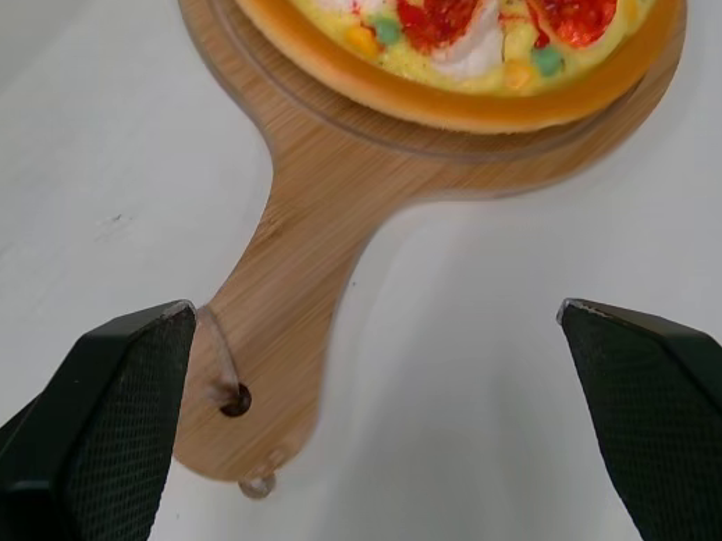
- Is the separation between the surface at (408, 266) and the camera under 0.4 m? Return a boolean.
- true
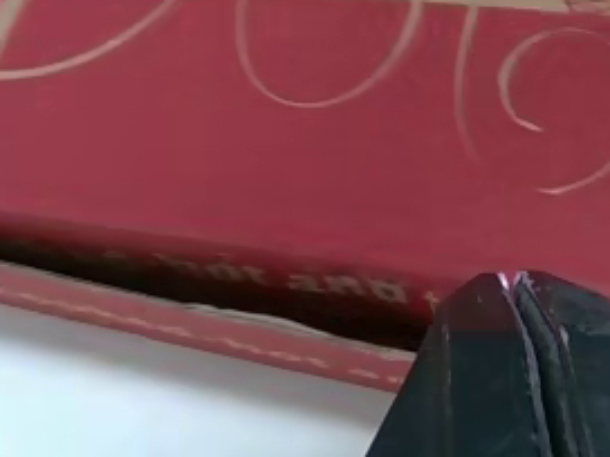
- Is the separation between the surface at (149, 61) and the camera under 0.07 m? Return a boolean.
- false
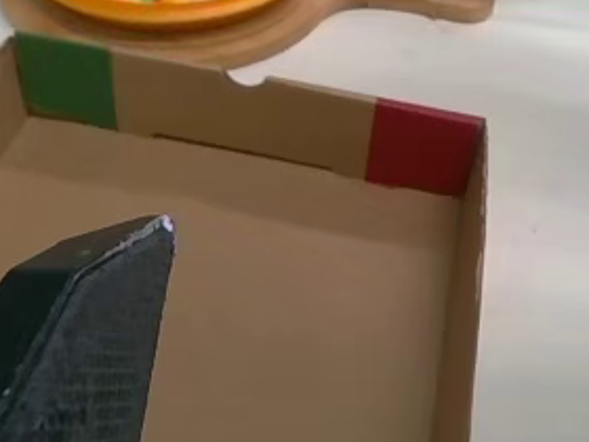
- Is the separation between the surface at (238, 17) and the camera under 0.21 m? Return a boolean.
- false
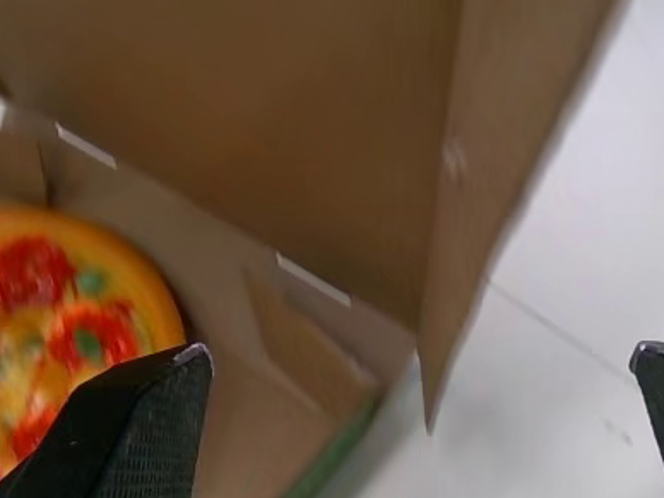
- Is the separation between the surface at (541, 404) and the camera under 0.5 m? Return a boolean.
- true
